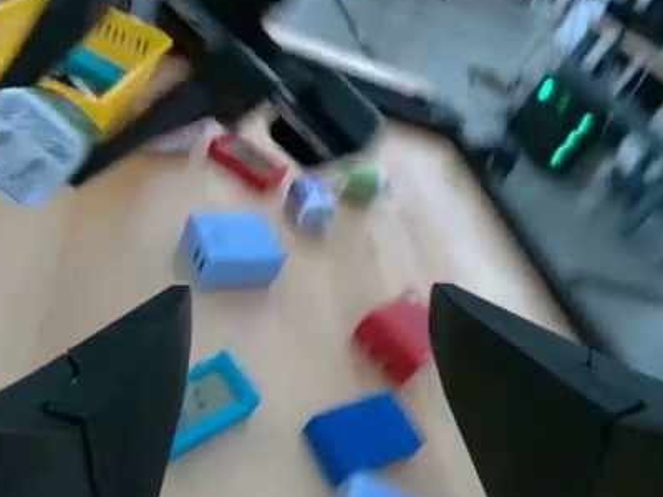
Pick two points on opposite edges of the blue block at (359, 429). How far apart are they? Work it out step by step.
True span ~ 3.4 cm
Endpoints: (349, 404), (374, 467)
Apparent span = sqrt((374 - 349)**2 + (467 - 404)**2) = 68 px
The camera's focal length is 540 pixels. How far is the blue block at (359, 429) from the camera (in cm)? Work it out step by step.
Depth = focal length * true span / apparent span = 540 * 3.4 / 68 = 27.0 cm
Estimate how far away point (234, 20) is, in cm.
20.6
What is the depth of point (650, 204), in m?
2.971
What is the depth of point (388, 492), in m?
0.255
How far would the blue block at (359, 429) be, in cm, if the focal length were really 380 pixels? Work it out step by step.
Depth = focal length * true span / apparent span = 380 * 3.4 / 68 = 19.0 cm
